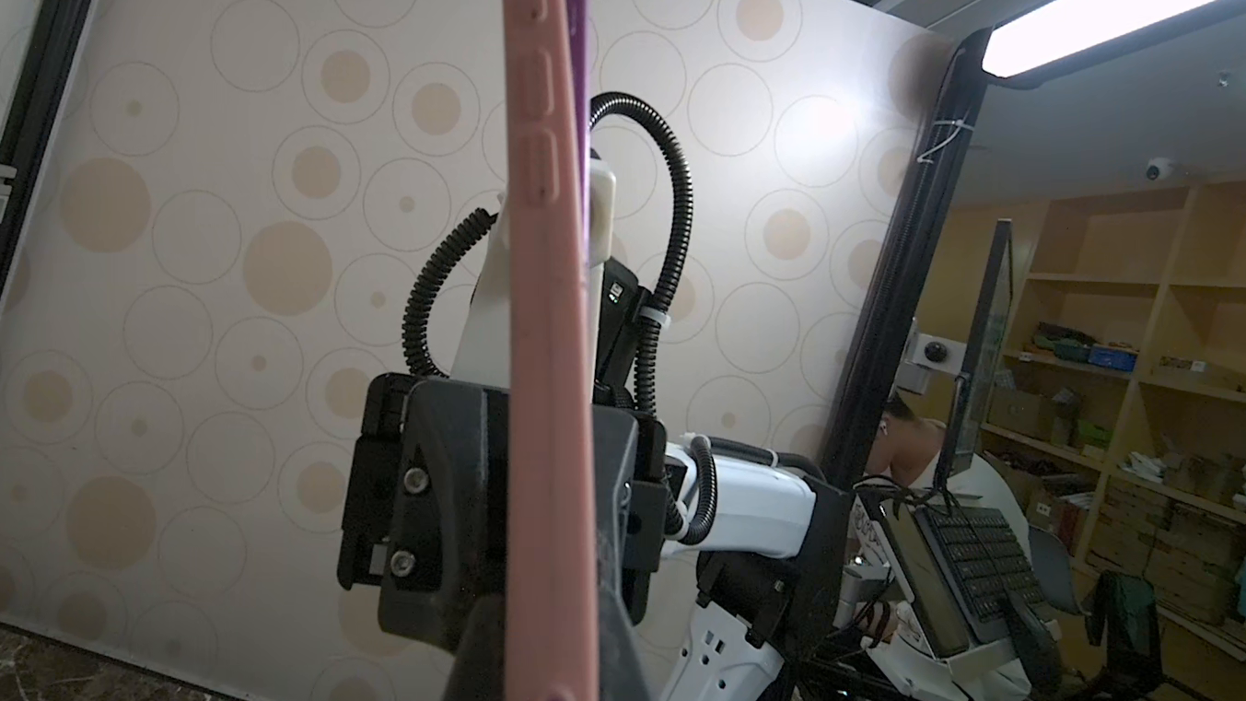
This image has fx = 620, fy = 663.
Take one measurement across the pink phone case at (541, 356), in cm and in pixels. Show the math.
Physical size ≈ 1.1 cm
Opposite edges: (511, 356), (590, 356)
Size in pixels = 590 - 511 = 79 px
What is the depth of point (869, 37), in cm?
76.0
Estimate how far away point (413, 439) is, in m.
0.175
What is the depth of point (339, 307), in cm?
74.4
